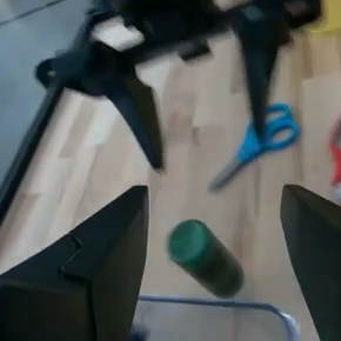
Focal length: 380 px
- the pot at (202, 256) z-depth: 25.5 centimetres
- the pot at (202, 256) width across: 3.2 centimetres
